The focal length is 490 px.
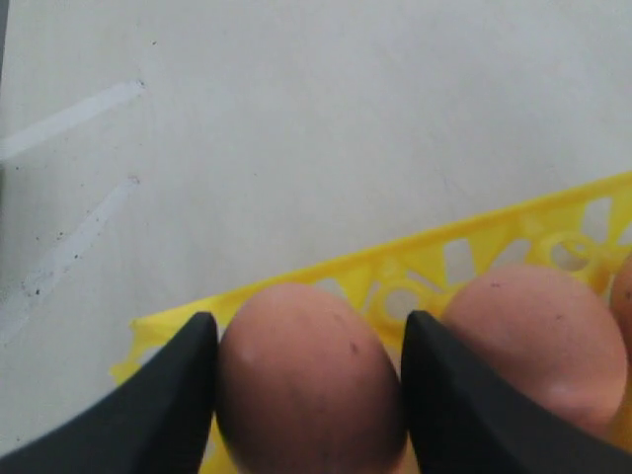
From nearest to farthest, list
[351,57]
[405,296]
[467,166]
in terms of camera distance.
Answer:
[405,296] → [467,166] → [351,57]

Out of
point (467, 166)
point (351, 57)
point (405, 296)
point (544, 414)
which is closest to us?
point (544, 414)

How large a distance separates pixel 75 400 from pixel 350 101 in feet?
0.612

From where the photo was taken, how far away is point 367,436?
9.3cm

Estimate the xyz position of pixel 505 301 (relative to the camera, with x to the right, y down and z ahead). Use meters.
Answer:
(0.043, 0.019, 0.111)

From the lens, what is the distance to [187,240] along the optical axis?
0.765 feet

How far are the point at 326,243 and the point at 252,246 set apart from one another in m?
0.035

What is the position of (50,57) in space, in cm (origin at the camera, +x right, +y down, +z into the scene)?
(-19.0, -11.4, 35.4)

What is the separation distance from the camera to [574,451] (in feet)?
0.216

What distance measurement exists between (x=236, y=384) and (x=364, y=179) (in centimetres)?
14.1

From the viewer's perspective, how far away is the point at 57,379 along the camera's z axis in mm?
214

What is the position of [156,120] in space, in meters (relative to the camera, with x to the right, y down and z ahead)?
(-0.092, -0.056, 0.285)

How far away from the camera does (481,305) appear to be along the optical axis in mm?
114

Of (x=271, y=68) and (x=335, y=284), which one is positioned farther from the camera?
(x=271, y=68)

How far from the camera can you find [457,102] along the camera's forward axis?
0.762 feet

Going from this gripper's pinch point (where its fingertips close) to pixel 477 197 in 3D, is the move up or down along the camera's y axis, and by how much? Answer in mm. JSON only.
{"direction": "up", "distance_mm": 39}

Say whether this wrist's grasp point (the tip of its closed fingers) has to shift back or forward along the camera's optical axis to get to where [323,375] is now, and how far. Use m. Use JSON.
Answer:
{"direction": "back", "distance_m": 0.028}

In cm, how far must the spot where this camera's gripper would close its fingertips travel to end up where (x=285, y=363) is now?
2.7

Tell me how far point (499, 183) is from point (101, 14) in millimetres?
317

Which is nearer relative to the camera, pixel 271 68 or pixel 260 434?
pixel 260 434

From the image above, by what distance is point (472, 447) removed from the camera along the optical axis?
77 millimetres

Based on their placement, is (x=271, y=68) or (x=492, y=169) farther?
(x=271, y=68)

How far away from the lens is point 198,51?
30.9 centimetres

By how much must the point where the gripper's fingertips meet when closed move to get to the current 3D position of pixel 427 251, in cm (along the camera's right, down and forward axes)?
(4.5, -1.8, 7.2)

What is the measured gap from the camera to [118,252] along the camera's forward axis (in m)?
0.241

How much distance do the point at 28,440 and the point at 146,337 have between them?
6.2 centimetres

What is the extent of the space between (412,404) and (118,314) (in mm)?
158
